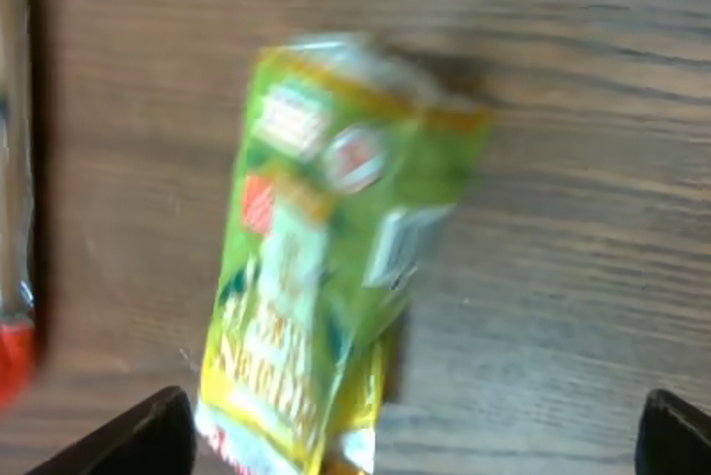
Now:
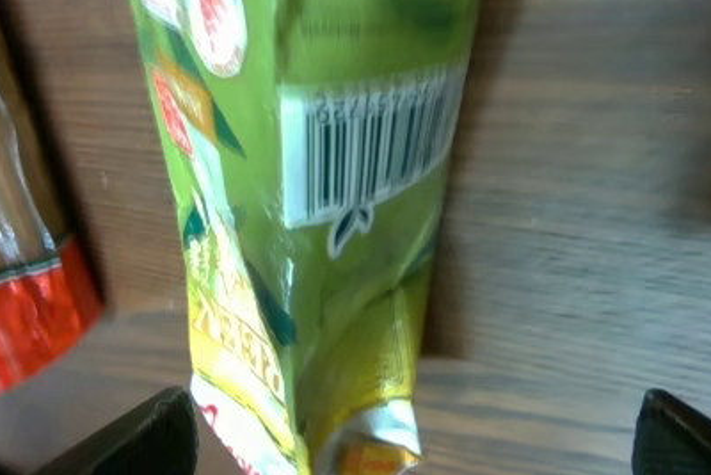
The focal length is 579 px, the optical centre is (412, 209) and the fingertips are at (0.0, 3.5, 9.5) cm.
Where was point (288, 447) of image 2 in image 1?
[294, 455]
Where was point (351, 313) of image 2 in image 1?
[359, 355]
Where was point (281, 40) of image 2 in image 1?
[398, 179]
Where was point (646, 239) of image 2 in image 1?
[541, 313]
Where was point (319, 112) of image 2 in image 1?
[403, 220]
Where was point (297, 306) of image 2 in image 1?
[356, 340]
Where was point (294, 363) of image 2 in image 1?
[336, 383]
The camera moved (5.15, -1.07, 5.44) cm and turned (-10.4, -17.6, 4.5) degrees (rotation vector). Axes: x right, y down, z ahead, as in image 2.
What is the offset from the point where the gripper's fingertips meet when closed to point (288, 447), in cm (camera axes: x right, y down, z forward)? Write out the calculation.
In image 1: (294, 455)
Lens distortion: small
With the camera's turn undone = (294, 455) rotated by (10.4, 17.6, -4.5) degrees = (490, 337)
Shift in x = 490 - 288 = 202 px
Pixels from centre = 490 - 412 = 78 px
Depth = (focal length * move right - pixels from centre * move ahead) / shift = (579 * 5.15 - 78 * 5.44) / 202 = (2981.85 - 424.32) / 202 = 2557.53 / 202 = 12.7 cm
Right of the camera = (x - centre x) * depth / focal length = (288 - 412) * 12.7 / 579 = -2.7 cm
Down from the camera = (y - centre y) * depth / focal length = (447 - 209) * 12.7 / 579 = 5.2 cm
From the fingertips = (right, down, depth) - fingertips = (-2.7, 5.2, 12.7) - (0.0, 3.5, 9.5) = (-2.7, 1.7, 3.2) cm
Between the fingers? no
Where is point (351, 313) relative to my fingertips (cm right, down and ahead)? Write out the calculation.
In image 1: (359, 355)
Lens distortion: small
With the camera's turn undone = (359, 355) rotated by (10.4, 17.6, -4.5) degrees = (546, 245)
Shift in x = 546 - 351 = 195 px
Pixels from centre = 546 - 412 = 134 px
Depth = (focal length * move right - pixels from centre * move ahead) / shift = (579 * 5.15 - 134 * 5.44) / 195 = (2981.85 - 728.96) / 195 = 2252.89 / 195 = 11.6 cm
Right of the camera = (x - centre x) * depth / focal length = (351 - 412) * 11.6 / 579 = -1.2 cm
Down from the camera = (y - centre y) * depth / focal length = (313 - 209) * 11.6 / 579 = 2.1 cm
From the fingertips = (right, down, depth) - fingertips = (-1.2, 2.1, 11.6) - (0.0, 3.5, 9.5) = (-1.2, -1.4, 2.1) cm
Between the fingers? no
